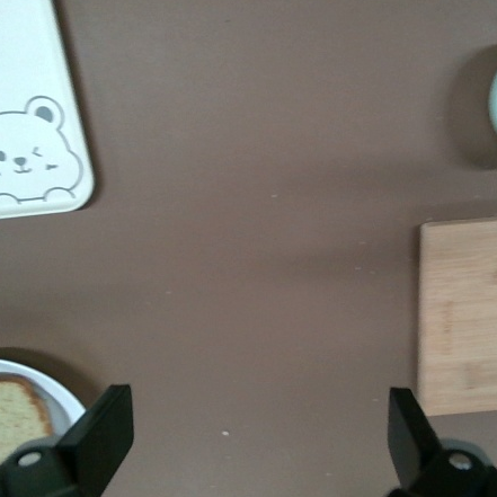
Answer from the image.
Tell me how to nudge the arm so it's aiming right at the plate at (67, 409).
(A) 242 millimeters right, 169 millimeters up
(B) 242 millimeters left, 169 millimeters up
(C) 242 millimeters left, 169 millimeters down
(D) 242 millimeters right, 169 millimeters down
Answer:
(C)
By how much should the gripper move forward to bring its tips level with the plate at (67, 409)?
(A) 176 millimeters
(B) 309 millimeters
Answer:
(B)
